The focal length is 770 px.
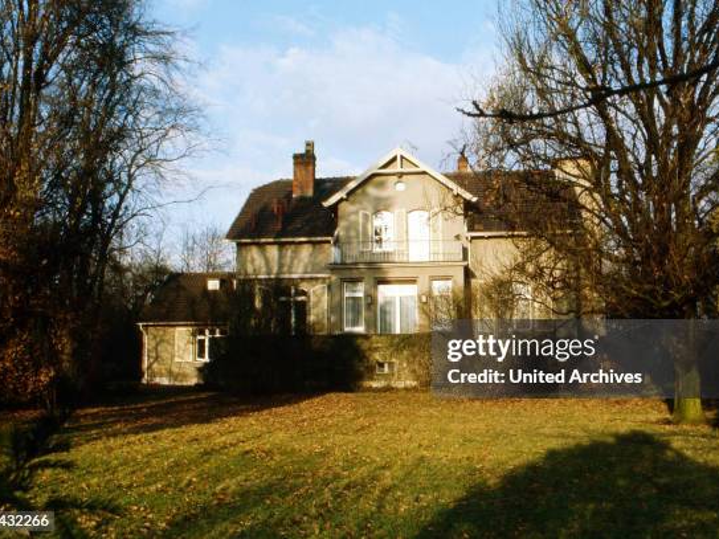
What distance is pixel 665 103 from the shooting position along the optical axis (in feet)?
56.5

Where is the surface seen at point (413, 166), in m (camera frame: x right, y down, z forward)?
(2.27, -4.32, 32.35)

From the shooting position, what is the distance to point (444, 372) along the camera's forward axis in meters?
27.6

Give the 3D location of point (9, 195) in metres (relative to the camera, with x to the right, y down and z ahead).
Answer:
(-8.93, -1.89, 19.76)

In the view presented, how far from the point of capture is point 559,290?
19145 mm

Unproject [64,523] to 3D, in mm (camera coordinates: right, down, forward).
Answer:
(-855, 736, 2239)

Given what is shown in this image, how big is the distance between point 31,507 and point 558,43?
57.2ft

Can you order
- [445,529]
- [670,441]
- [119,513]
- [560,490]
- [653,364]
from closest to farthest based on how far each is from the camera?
[119,513], [445,529], [560,490], [670,441], [653,364]

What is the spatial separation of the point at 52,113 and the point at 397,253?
15245 mm

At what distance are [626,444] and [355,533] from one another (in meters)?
8.36

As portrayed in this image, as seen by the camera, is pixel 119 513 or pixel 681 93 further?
pixel 681 93

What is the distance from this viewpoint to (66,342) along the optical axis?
20.5 metres

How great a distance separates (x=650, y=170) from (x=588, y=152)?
144 cm

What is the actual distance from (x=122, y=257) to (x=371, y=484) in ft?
55.9

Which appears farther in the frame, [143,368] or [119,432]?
[143,368]

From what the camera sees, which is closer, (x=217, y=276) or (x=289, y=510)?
(x=289, y=510)

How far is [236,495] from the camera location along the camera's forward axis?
386 inches

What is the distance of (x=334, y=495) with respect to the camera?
32.1ft

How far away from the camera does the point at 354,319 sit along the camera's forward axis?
105ft

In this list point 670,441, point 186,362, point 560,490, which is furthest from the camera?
point 186,362

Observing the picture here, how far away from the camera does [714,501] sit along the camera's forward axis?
9410mm

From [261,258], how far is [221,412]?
12936 mm

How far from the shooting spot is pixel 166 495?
977cm
